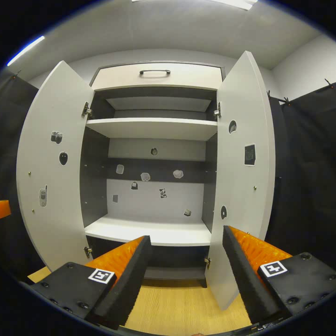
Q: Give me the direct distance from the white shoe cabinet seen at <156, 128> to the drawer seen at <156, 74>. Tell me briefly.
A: Close to 14.4 cm.
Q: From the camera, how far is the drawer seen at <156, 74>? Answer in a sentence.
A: The camera is 27.0 cm from the drawer seen at <156, 74>.
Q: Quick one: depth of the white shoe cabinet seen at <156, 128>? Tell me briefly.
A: Roughly 32.1 cm from the viewpoint.
